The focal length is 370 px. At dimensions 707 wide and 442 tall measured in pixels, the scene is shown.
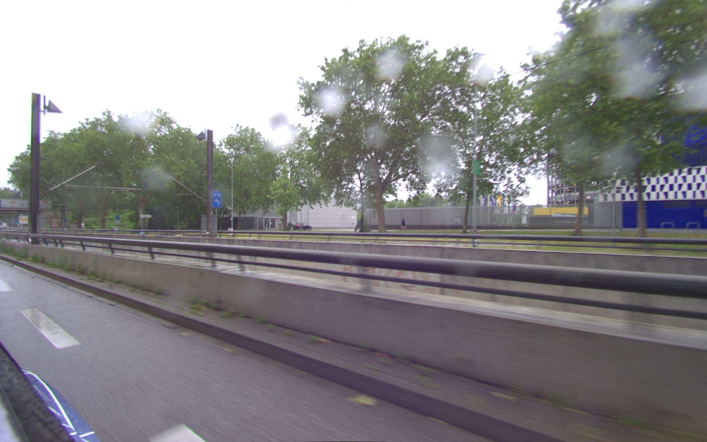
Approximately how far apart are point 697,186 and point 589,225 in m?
9.81

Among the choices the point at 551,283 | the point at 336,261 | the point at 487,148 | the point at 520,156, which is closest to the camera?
the point at 551,283

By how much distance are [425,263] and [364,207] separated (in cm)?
4081

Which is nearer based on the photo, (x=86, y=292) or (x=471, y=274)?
(x=86, y=292)

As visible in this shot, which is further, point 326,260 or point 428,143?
point 428,143

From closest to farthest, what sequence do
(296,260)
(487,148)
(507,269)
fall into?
(507,269), (296,260), (487,148)

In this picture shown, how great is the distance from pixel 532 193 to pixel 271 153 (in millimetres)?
35680

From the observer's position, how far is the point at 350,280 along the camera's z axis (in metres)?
14.1

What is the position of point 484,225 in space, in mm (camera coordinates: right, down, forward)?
(18625, 713, 50070)

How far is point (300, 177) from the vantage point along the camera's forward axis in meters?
55.5

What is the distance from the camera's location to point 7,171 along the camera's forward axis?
228 ft

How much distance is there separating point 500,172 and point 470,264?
117ft

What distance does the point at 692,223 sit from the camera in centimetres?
3675

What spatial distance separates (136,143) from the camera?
55093 mm

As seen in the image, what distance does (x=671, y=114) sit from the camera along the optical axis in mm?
17667

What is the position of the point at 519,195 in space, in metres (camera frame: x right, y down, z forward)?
(18.66, -2.56, 40.13)

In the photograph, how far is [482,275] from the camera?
10889mm

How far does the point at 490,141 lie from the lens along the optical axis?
124 ft

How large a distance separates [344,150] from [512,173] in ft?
61.1

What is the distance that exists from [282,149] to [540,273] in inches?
2034

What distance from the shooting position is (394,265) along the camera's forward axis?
12.9 meters

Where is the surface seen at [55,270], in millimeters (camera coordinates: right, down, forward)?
(-8740, 1470, 10953)

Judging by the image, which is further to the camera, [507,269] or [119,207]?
[119,207]
